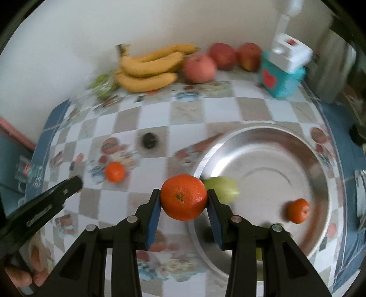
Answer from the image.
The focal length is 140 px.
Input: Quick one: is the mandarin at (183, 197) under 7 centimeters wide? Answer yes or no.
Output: Yes
